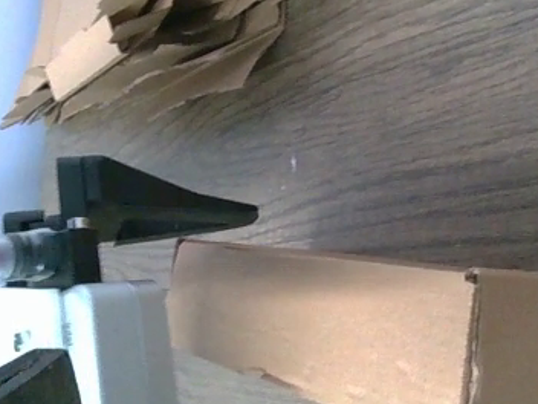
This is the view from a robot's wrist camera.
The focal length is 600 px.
**What forward advance puts the fingertips level with the paper box located at (451, 358)? I need it in millimetres. Reply in plain English.**
The paper box located at (451, 358): 66 millimeters.

**left or right to line up w/ the paper box located at (451, 358)? Reply in plain English.**
Right, as far as I can tell.

